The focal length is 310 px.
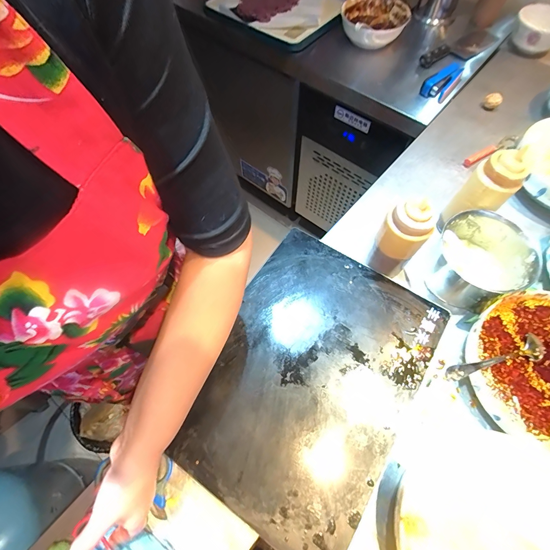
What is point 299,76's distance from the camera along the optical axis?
0.860m

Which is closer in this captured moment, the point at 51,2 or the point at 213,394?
the point at 51,2

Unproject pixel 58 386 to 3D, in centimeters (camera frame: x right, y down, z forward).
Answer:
(-26.7, 13.7, 38.0)

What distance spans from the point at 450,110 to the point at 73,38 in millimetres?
804

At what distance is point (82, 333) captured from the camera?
0.222 meters

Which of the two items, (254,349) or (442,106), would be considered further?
(442,106)

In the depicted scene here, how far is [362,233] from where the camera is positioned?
3.758ft

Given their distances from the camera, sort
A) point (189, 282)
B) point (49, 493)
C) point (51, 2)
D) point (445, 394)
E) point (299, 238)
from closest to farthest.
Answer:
point (51, 2)
point (189, 282)
point (445, 394)
point (299, 238)
point (49, 493)

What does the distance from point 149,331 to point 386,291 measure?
36.7 centimetres

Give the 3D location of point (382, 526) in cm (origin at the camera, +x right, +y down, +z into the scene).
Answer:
(13.6, 31.8, 39.2)

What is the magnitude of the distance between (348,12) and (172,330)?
96.7 cm

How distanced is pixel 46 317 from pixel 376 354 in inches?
16.08

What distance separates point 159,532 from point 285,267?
1.293 feet

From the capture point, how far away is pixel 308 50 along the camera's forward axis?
2.751 feet

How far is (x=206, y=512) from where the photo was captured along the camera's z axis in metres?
0.400

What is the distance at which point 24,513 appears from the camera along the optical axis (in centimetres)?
64.8

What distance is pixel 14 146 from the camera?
14.7cm

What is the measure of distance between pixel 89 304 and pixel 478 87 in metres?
0.961

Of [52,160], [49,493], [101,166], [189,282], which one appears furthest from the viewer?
[49,493]

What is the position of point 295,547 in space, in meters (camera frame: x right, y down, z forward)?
(0.024, 0.320, 0.362)

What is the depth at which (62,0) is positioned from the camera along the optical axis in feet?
0.443

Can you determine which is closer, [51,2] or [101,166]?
[51,2]

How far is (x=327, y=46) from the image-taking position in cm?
82.0
